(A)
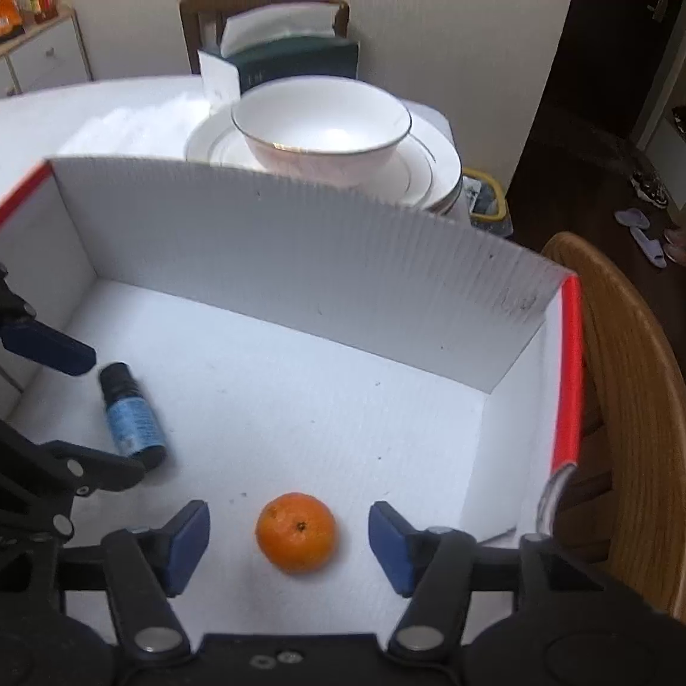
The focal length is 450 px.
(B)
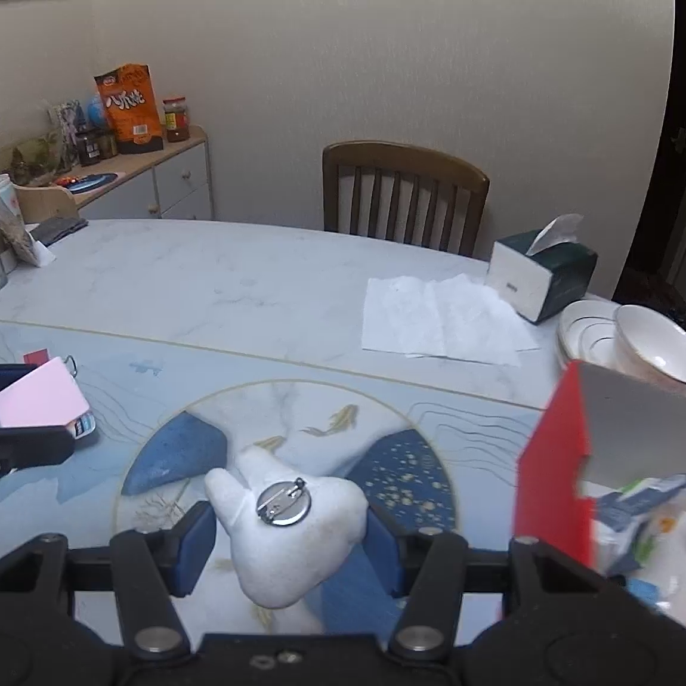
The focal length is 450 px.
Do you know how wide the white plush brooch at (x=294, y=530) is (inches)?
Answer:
2
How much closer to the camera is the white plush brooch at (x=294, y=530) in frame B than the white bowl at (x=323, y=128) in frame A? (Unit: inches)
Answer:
5
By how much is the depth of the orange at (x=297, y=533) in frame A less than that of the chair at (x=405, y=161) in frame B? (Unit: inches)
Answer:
32
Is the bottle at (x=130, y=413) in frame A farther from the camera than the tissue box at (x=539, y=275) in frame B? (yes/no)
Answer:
no
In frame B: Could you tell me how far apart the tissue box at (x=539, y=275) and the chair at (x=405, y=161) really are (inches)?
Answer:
30
